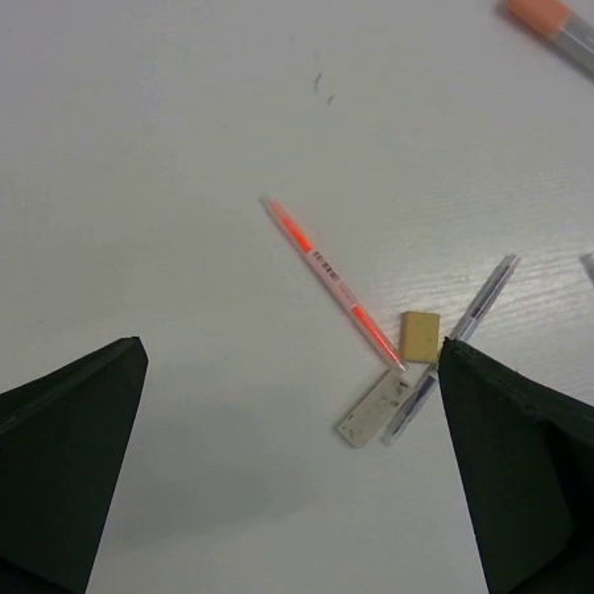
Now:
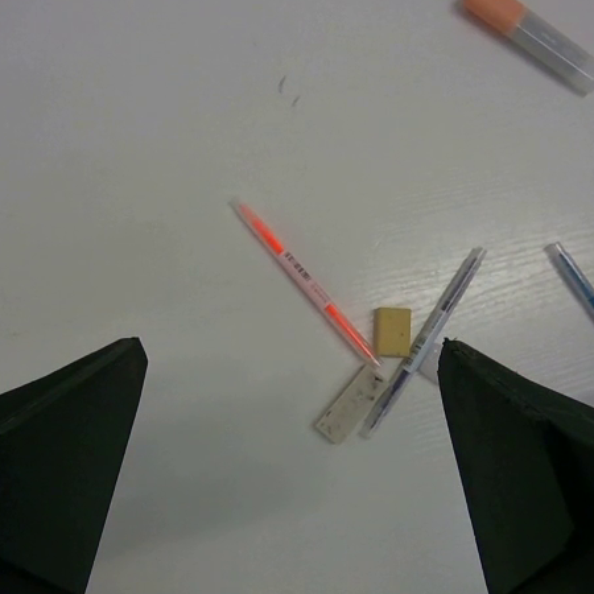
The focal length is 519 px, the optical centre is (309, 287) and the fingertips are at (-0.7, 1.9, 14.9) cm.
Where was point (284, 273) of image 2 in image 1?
[311, 272]
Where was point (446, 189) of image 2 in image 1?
[481, 193]
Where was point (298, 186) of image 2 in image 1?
[330, 185]
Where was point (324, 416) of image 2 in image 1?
[346, 419]
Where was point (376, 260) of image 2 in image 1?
[406, 263]
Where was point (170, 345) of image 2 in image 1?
[186, 343]
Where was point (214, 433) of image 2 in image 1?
[230, 432]
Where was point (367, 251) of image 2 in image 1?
[397, 253]
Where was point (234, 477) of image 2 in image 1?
[249, 476]
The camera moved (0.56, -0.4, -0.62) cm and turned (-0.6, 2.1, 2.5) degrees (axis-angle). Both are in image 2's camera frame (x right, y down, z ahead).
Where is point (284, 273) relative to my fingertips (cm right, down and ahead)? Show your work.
Match in image 1: (311, 272)
Lens distortion: small
With the camera's turn undone = (311, 272) rotated by (0.6, -2.1, -2.5) degrees = (291, 267)
Parallax in x = 291 - 284 = 7 px, too small to triangulate
Depth by eye ~ 36.2 cm
Right of the camera = (x - centre x) * depth / focal length = (284 - 309) * 36.2 / 519 = -1.7 cm
Down from the camera = (y - centre y) * depth / focal length = (273 - 287) * 36.2 / 519 = -1.0 cm
From the fingertips = (right, down, depth) - fingertips = (-1.7, -1.0, 36.2) - (-0.7, 1.9, 14.9) = (-1.0, -2.9, 21.3) cm
Between the fingers? no
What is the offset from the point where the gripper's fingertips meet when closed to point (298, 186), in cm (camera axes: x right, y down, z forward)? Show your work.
Match in image 1: (330, 185)
Lens distortion: small
With the camera's turn undone = (330, 185) rotated by (0.6, -2.1, -2.5) degrees = (306, 179)
Parallax in x = 306 - 298 = 8 px, too small to triangulate
Depth by eye ~ 36.9 cm
Right of the camera = (x - centre x) * depth / focal length = (298 - 309) * 36.9 / 519 = -0.8 cm
Down from the camera = (y - centre y) * depth / focal length = (186 - 287) * 36.9 / 519 = -7.2 cm
From the fingertips = (right, down, depth) - fingertips = (-0.8, -7.2, 36.9) - (-0.7, 1.9, 14.9) = (-0.1, -9.1, 22.0) cm
Between the fingers? no
